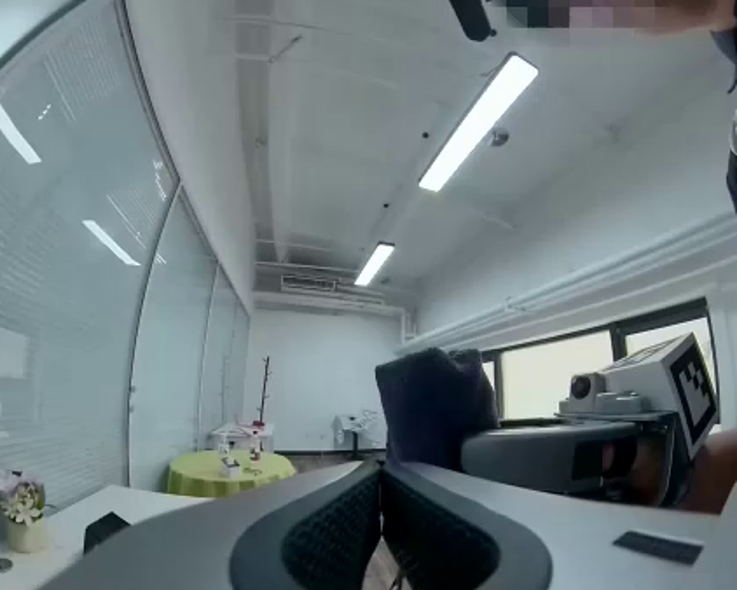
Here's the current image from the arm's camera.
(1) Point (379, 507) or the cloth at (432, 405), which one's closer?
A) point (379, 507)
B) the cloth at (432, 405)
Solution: A)
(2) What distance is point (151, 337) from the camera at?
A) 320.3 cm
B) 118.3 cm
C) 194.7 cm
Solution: B)
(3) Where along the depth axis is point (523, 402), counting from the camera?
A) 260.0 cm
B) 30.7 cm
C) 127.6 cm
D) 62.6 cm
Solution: A)
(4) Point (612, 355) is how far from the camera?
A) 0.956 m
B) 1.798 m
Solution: B)
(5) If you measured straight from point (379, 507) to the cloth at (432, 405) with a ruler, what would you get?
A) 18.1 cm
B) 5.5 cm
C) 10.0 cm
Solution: B)
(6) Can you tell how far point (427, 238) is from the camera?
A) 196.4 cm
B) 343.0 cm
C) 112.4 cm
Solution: B)
